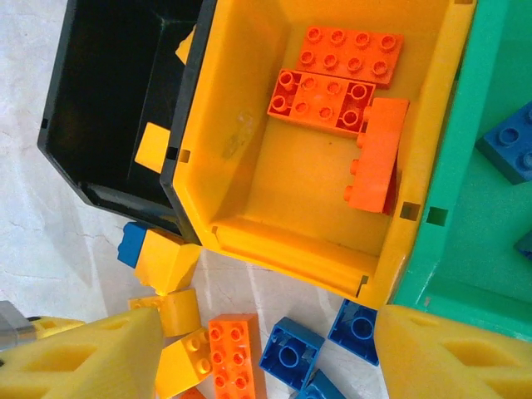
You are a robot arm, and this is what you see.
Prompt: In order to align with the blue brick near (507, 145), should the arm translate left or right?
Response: right

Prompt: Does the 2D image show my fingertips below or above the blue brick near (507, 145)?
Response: below

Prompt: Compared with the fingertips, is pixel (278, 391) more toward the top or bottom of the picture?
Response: bottom

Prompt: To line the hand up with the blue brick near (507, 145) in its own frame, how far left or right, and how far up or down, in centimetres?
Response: 12.4 centimetres to the right, 2.4 centimetres up

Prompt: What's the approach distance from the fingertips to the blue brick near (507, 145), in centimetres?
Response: roughly 9.4 centimetres

